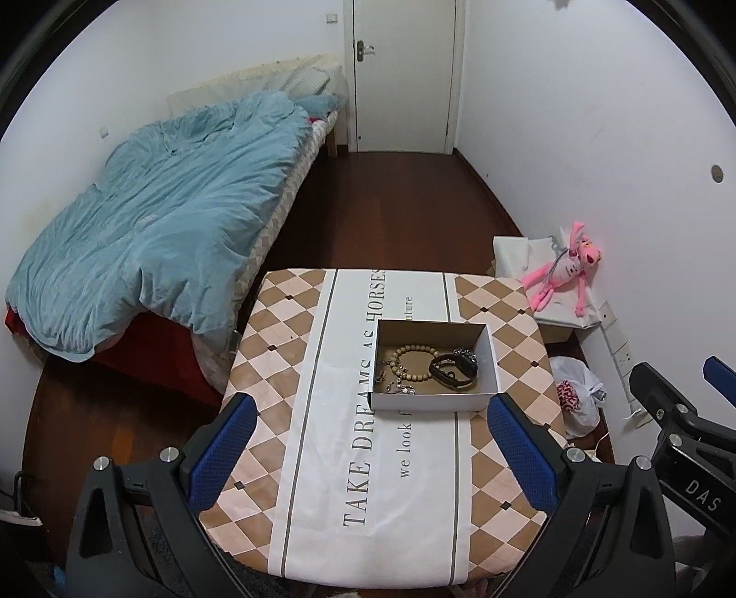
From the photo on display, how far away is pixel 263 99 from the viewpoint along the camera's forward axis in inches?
49.95

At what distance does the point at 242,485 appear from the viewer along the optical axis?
0.320 metres

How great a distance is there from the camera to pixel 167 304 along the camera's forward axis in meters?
0.416

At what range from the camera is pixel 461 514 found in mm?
297

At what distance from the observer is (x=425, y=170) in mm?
1951

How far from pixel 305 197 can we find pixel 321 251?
1.957 feet

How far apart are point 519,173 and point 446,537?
5.087 feet

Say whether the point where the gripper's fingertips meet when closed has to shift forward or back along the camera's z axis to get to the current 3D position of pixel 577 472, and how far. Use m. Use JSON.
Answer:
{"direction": "back", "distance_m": 0.076}

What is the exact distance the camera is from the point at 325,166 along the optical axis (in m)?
1.997

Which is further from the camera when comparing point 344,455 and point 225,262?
point 225,262

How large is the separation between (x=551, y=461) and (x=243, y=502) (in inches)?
15.84

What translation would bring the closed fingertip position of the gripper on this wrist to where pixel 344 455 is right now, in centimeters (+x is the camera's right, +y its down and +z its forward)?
(-3.4, 16.5, 22.8)

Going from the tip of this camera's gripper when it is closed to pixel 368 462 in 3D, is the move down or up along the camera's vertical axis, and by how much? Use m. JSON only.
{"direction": "down", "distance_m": 0.172}

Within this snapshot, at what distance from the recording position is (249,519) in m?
0.289

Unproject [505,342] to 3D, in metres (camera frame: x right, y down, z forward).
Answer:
(0.248, 0.055, 0.470)

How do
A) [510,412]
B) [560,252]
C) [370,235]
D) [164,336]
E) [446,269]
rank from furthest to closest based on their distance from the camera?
1. [370,235]
2. [446,269]
3. [560,252]
4. [164,336]
5. [510,412]

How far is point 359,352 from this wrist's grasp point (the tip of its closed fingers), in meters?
0.337

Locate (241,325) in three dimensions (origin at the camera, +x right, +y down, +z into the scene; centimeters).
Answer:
(-30.2, 3.1, 62.2)

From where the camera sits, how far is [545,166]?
0.959m

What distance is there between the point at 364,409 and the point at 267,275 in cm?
36.1

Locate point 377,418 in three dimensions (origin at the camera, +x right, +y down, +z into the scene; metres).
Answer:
(0.013, 0.155, 0.394)

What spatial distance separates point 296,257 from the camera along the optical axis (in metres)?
1.299

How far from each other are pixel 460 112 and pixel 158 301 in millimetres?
2465

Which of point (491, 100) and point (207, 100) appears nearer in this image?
point (491, 100)

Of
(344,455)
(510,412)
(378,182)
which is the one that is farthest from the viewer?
(378,182)

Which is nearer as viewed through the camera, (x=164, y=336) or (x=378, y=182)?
(x=164, y=336)

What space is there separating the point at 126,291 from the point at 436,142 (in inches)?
97.54
